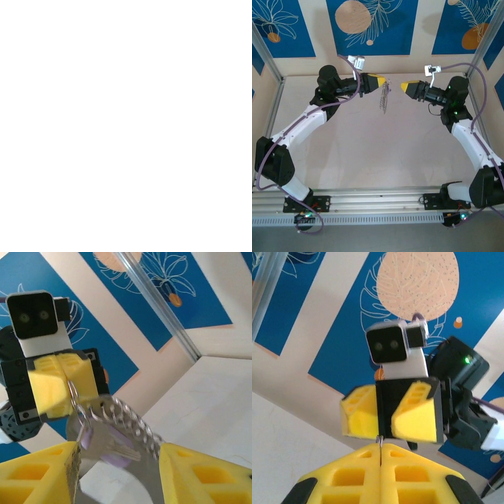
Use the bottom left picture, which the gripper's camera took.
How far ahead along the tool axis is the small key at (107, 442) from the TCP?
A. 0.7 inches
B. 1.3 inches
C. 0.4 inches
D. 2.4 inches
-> B.
